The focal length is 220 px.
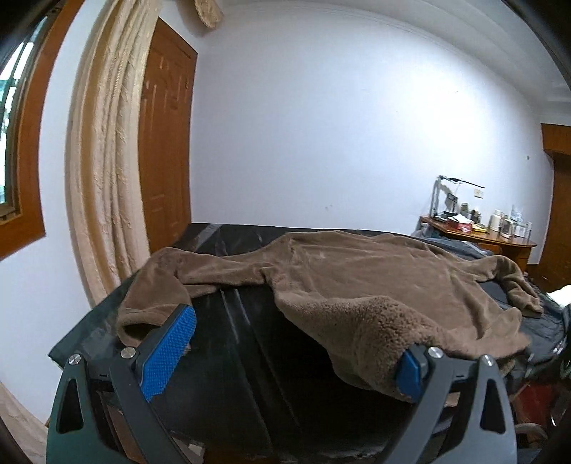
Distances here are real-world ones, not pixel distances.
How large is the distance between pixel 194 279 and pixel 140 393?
1.036 ft

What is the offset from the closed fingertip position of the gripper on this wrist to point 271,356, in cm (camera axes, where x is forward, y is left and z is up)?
(10.6, 1.5, -10.6)

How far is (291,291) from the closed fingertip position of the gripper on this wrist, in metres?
0.230

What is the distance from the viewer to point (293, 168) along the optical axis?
1.736m

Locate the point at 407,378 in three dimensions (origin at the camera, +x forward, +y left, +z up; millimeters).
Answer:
(64, -50, -56)

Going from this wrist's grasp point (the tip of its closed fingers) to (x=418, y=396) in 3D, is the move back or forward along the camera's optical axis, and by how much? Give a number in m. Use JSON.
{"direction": "back", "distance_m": 0.083}

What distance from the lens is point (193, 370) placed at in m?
0.201

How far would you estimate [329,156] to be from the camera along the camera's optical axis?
170.6cm

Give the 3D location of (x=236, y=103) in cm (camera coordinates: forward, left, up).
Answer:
(151.1, 39.3, 111.7)

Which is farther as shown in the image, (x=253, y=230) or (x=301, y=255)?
(x=253, y=230)

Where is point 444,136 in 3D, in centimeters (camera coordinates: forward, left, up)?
(156.8, -162.3, 104.6)

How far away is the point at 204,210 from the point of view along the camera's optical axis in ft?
6.011

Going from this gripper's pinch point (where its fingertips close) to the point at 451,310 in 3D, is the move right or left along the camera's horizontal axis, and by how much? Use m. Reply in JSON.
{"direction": "right", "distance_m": 0.305}

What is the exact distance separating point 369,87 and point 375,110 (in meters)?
0.228

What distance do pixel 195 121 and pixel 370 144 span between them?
5.006 feet

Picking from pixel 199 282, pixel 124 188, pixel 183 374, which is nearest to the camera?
pixel 183 374

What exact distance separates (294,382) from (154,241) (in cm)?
132.9

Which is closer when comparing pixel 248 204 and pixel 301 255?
pixel 301 255

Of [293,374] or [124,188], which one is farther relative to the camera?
[124,188]

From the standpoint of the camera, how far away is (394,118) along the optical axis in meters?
1.562

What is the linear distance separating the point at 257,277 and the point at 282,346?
15.7 cm

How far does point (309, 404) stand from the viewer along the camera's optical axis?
0.172 metres

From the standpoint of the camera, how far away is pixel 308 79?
4.789ft

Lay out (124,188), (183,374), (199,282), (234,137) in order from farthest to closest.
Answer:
(234,137)
(124,188)
(199,282)
(183,374)

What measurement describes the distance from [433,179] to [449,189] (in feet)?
0.803

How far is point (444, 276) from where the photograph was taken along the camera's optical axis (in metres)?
0.412

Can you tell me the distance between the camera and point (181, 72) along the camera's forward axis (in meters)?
1.137
